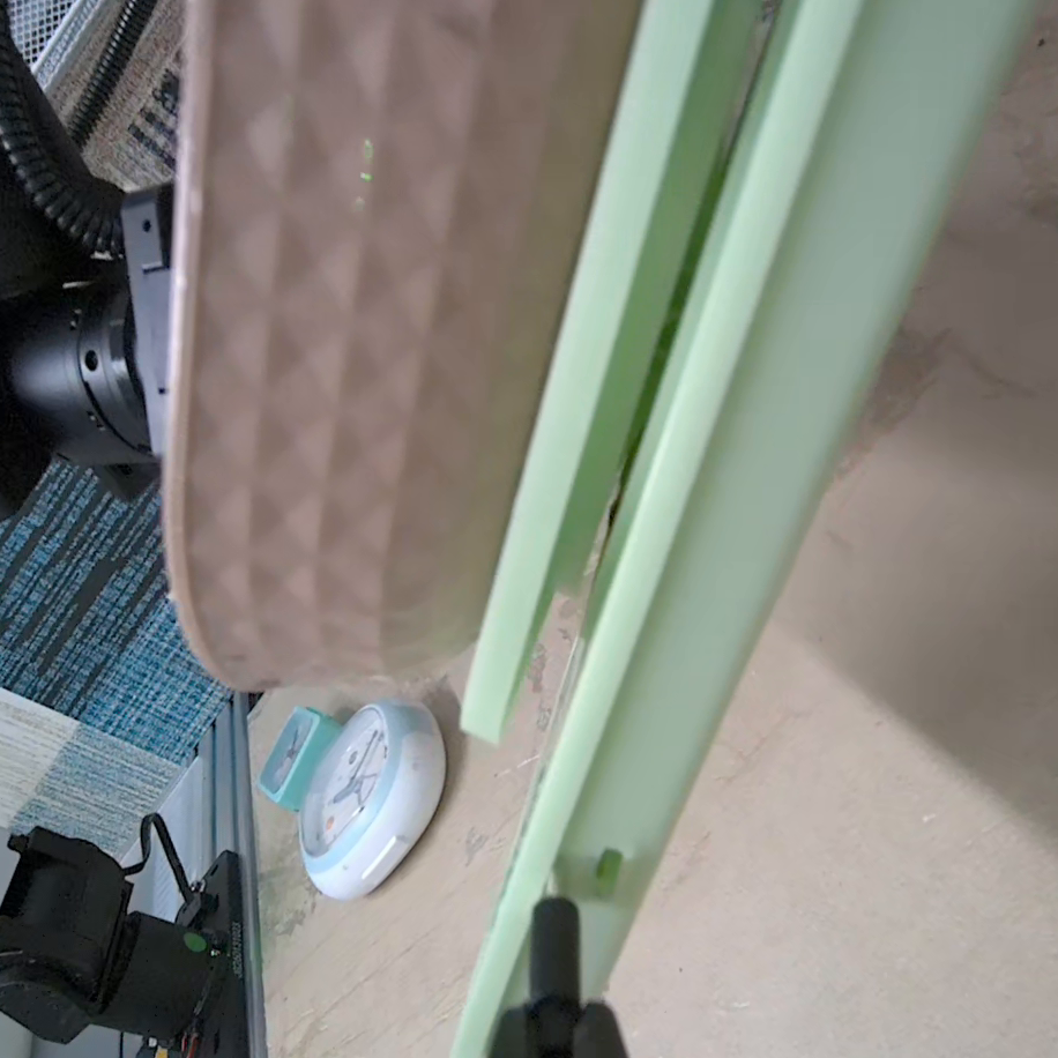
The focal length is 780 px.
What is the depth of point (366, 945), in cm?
42.3
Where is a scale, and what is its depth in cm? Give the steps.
Position in the image: (358, 777)
Edge pixels: (302, 859), (403, 701)
Apparent size = √((403 - 302)² + (859 - 701)²) = 188 px
Real size ≈ 10.2 cm
Depth = focal length · real size / apparent size = 780 · 10.2 / 188 = 42.3 cm
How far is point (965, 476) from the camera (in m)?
0.293
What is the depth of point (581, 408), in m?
0.087
